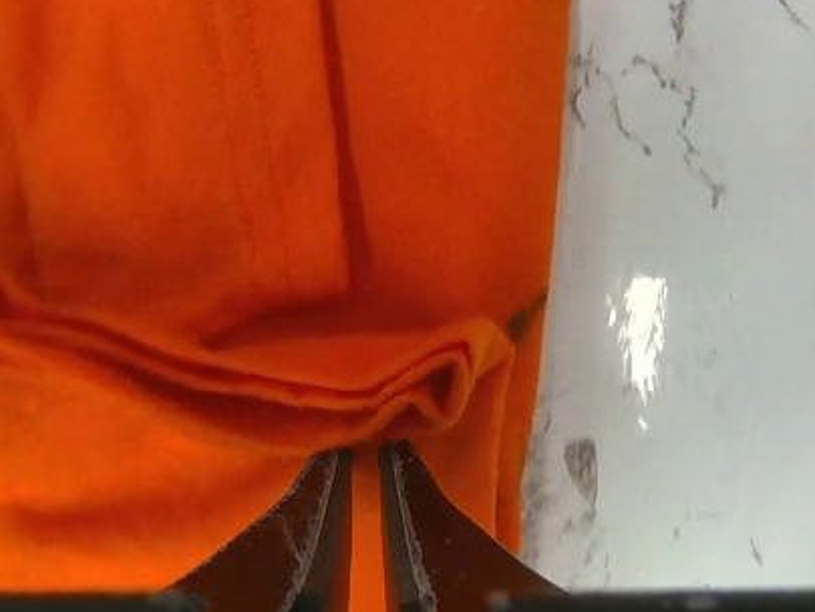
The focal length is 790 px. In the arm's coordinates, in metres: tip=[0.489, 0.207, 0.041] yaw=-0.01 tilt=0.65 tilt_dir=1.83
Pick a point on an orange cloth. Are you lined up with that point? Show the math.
Orange cloth: pixel (147, 166)
Spot straight below the gripper: (365, 452)
Gap right in the image ≈ -0.044 m
Gap up in the image ≈ 0.054 m
Image right, in the arm's axes = (cos(yaw), sin(yaw)) = (cos(-0.01), sin(-0.01)) = (1.000, -0.010)
Image up, in the arm's axes = (-sin(yaw), cos(yaw)) = (0.010, 1.000)
Move = gap right × image right + gap up × image up = -0.044 × (1.000, -0.010) + 0.054 × (0.010, 1.000) = (-0.043, 0.054) m
Goal = tip + move = (0.489, 0.207) + (-0.043, 0.054) = (0.446, 0.261) m
Length of the move = √((-0.043)² + 0.054²) = 0.069 m
Lined up (within 0.02 m)? 0.069 ≥ 0.02, so no
